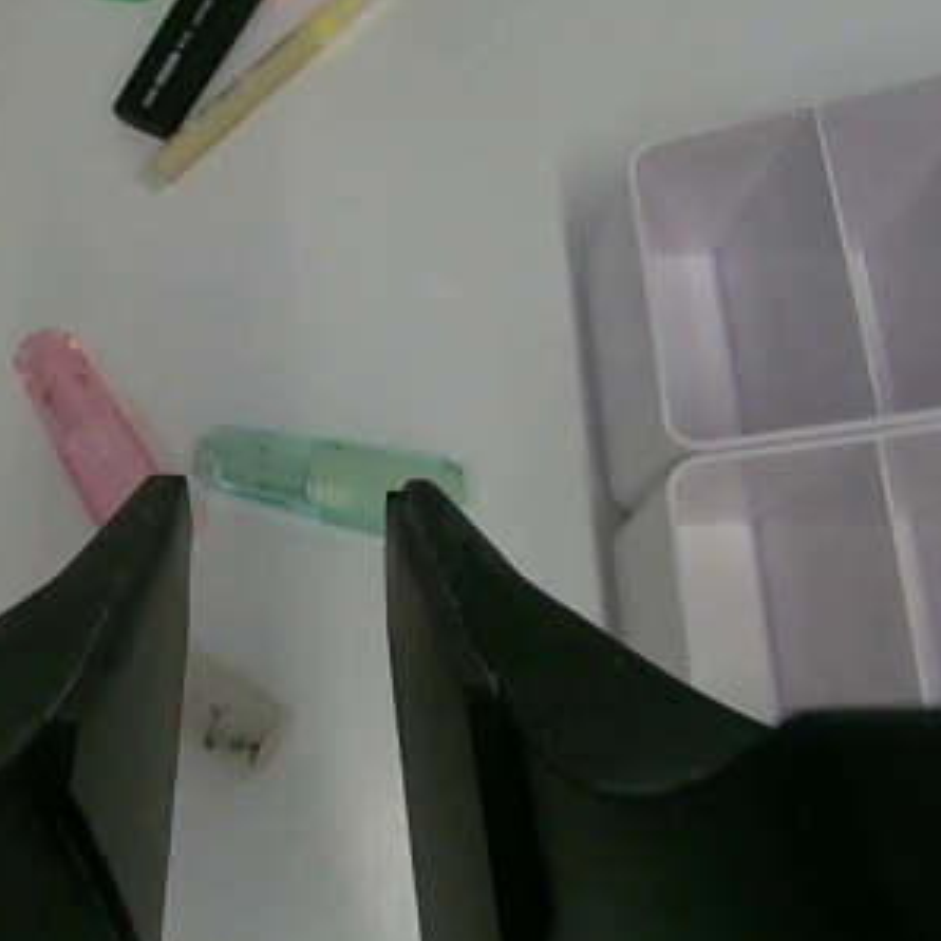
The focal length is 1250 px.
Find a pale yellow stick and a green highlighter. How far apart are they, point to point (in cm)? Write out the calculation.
Pale yellow stick: pixel (337, 14), depth ≈ 45.2 cm
Green highlighter: pixel (337, 483), depth ≈ 38.7 cm
Gap in the image plane ≈ 16.2 cm
Depth gap = 45.2 - 38.7 = 6.5 cm
Total distance = √(gap in the image plane² + depth gap²) = √(16.2² + 6.5²) = 17.5 cm
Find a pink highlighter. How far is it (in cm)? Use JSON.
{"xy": [99, 448], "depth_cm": 39.1}
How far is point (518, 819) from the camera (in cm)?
7.3
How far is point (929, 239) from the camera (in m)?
0.379
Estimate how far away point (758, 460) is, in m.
0.322
